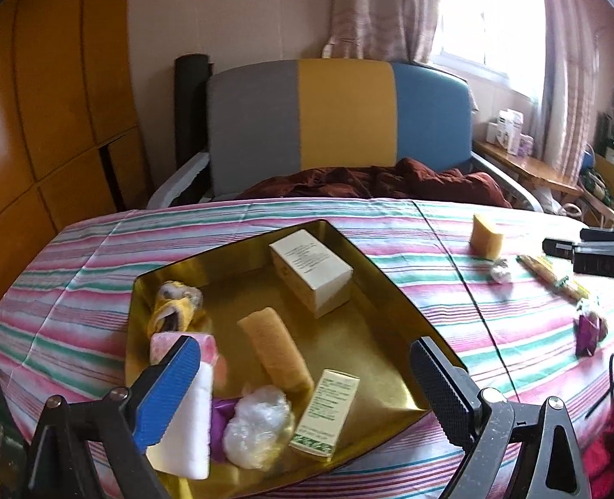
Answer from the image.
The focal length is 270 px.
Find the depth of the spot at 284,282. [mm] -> Roughly 343 millimetres.
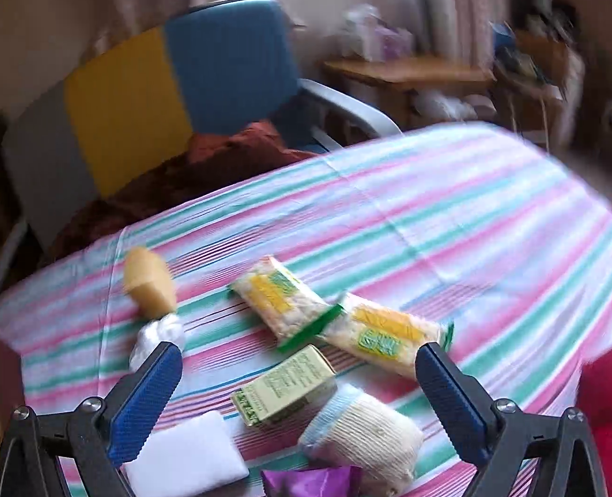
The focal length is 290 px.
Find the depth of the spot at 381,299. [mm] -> Roughly 260 millimetres.
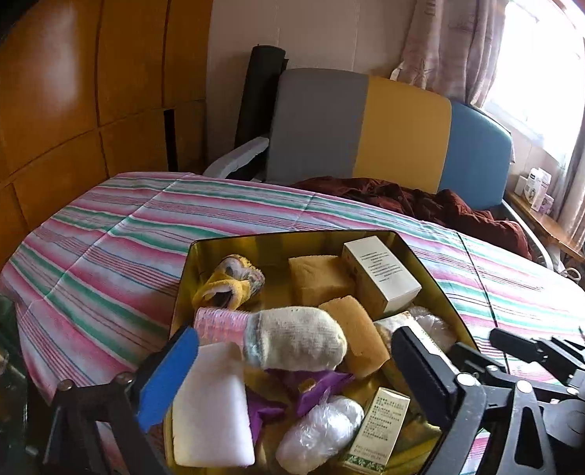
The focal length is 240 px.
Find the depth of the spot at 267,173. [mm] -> Roughly 1059 millimetres.
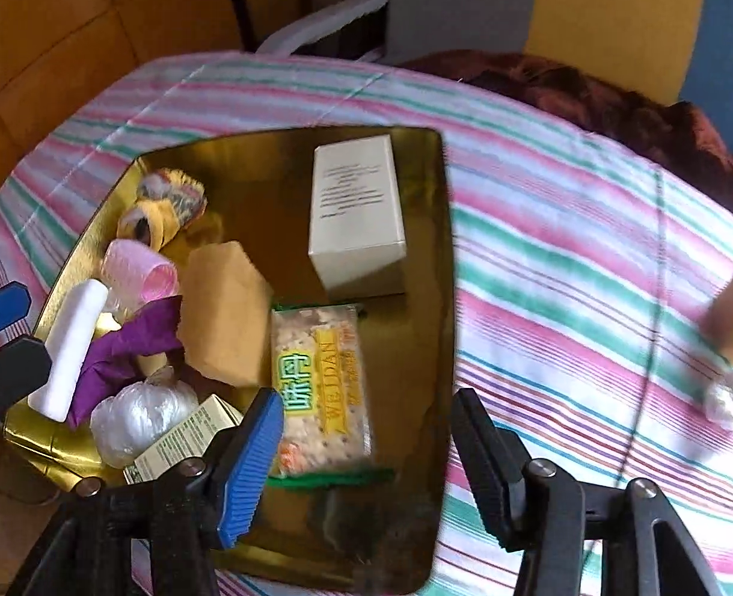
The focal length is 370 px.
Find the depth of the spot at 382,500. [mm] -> Roughly 175 millimetres.
